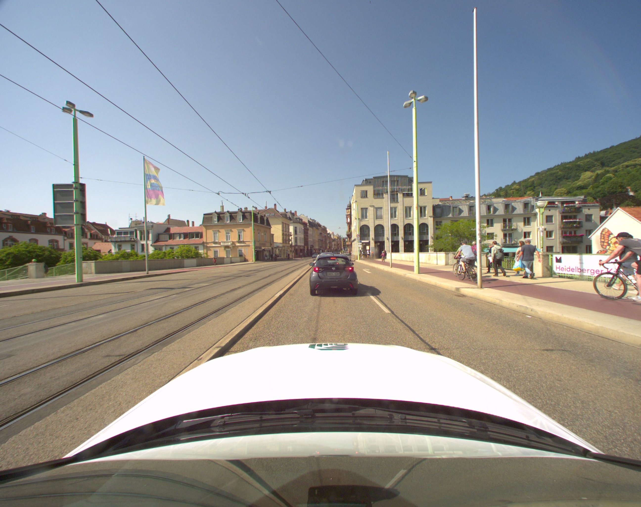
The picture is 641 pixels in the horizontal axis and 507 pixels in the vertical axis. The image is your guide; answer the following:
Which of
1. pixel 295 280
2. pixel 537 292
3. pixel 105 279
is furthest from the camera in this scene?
pixel 105 279

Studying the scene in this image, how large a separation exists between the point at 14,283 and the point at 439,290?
24440 millimetres

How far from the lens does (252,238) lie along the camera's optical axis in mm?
50020

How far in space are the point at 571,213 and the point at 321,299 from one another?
5762 cm

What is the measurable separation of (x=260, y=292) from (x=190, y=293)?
294cm

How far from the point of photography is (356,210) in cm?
4384

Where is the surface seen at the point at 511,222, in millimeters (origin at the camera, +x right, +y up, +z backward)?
(38370, 5879, -49237)

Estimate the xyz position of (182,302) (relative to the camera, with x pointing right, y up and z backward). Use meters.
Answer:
(-4.48, -1.56, -7.52)

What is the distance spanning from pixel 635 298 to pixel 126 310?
499 inches

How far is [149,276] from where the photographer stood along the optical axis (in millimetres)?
19885

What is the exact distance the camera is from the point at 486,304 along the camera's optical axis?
690 centimetres

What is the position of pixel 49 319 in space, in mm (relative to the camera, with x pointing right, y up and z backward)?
(-6789, -1639, -5907)

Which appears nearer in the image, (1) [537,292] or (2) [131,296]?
(1) [537,292]

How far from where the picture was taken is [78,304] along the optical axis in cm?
765

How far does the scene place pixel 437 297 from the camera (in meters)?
8.13

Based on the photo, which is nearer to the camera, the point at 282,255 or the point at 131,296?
the point at 131,296

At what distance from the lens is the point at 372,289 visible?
9.92 m

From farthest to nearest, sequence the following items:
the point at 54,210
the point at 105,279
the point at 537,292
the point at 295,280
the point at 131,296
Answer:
1. the point at 105,279
2. the point at 54,210
3. the point at 295,280
4. the point at 131,296
5. the point at 537,292

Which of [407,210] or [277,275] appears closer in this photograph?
[277,275]

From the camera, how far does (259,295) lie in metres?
8.32

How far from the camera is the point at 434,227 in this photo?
47.6m

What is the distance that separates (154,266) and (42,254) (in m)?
36.9

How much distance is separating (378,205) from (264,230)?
2716 cm
